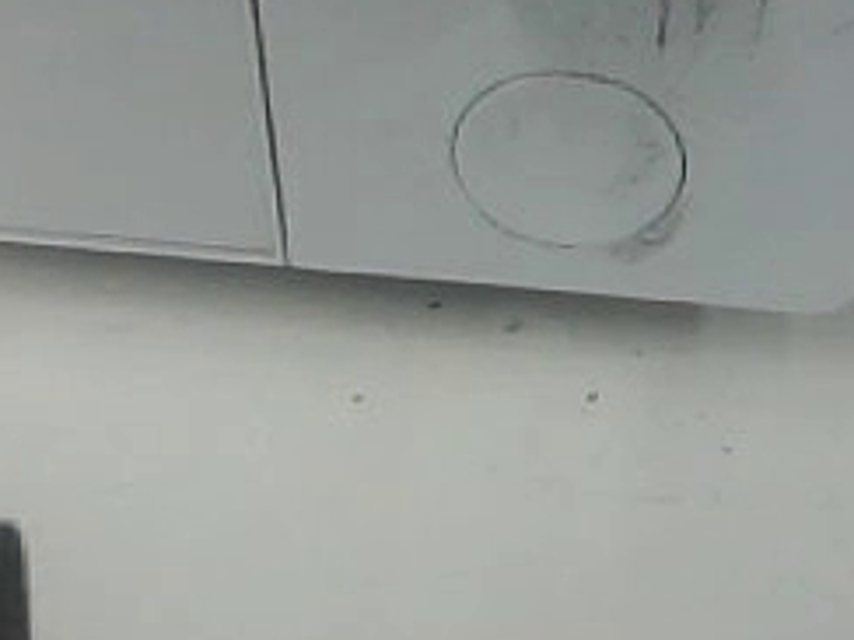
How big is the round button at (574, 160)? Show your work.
Physical span ~ 3.5 cm
Opposite edges: (456, 160), (684, 160)
Span in the image = 684 - 456 = 228 px
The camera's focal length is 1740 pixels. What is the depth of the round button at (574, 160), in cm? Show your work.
Distance = focal length * physical span / span in the image = 1740 * 3.5 / 228 = 26.7 cm
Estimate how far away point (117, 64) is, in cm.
26.3
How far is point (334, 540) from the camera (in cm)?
26.9
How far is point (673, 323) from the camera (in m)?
0.303
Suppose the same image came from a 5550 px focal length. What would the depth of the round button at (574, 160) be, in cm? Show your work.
Distance = focal length * physical span / span in the image = 5550 * 3.5 / 228 = 85.2 cm
